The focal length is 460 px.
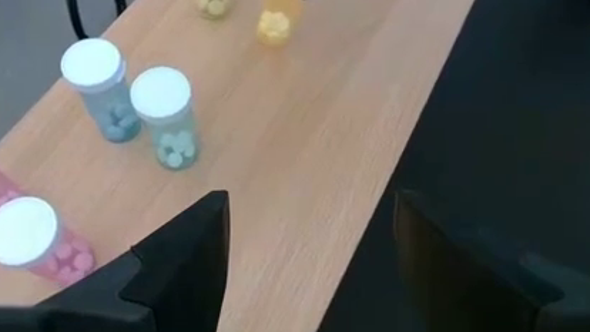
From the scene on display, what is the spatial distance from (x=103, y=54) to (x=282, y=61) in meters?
0.109

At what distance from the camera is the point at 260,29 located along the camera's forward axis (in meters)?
0.280

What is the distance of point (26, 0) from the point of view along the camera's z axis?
141.6 cm

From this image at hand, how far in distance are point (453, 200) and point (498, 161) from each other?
0.204ft

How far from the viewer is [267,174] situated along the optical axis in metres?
0.244

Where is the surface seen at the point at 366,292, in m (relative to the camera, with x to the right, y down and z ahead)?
(0.056, 0.099, 0.374)

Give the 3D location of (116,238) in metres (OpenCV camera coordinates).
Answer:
(-0.087, 0.035, 0.222)

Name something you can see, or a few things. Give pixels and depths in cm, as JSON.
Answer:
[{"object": "yellow bottle", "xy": [281, 4], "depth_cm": 26.1}, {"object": "light-wood shelf", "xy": [365, 63], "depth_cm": 28.1}]

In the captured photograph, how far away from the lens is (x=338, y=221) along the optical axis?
0.238 metres

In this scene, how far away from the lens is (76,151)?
23.6 cm

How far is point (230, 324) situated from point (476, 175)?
0.972ft

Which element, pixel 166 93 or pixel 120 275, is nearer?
pixel 120 275

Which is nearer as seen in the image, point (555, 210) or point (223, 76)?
point (223, 76)

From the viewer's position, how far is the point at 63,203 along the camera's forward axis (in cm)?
22.5

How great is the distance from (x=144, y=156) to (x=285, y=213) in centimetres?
8.0

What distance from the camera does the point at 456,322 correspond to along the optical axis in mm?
82

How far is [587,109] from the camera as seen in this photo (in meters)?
0.471

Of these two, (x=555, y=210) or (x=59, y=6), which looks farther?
(x=59, y=6)
